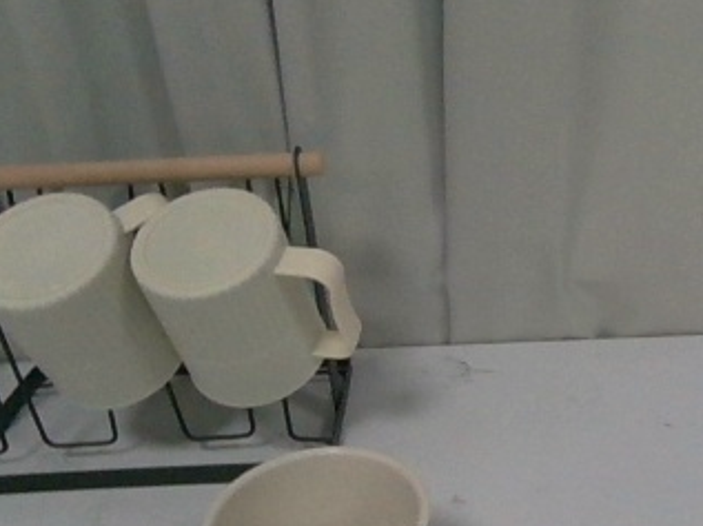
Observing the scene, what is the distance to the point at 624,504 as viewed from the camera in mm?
472

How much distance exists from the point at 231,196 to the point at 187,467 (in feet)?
0.562

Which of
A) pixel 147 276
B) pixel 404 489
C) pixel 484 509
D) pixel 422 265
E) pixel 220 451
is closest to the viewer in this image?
pixel 404 489

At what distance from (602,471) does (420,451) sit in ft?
0.368

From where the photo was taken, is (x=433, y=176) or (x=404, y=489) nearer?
(x=404, y=489)

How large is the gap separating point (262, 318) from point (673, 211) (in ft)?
0.945

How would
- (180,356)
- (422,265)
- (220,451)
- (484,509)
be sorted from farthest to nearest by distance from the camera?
(422,265) > (220,451) > (180,356) > (484,509)

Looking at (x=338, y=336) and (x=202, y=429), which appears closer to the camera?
(x=338, y=336)

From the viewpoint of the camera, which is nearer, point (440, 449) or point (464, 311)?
point (440, 449)

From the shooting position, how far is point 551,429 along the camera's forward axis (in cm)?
54.3

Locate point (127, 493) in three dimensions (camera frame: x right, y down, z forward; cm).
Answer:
(-13.1, 13.7, 53.6)

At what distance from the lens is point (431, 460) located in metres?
0.530

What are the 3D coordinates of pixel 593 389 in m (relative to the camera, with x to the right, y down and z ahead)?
(0.162, 0.085, 0.576)

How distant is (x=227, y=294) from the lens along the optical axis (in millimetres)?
440

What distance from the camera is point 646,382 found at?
57.7 cm

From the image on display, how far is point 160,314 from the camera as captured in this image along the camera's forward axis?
460 mm

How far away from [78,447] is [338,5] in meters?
0.310

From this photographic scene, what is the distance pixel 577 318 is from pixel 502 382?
7.9cm

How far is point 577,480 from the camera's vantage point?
496 millimetres

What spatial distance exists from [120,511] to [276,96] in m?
0.260

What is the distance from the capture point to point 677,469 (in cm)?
49.3

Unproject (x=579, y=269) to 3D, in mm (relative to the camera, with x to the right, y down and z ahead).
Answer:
(159, 4, 603)

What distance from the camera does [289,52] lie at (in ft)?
1.765
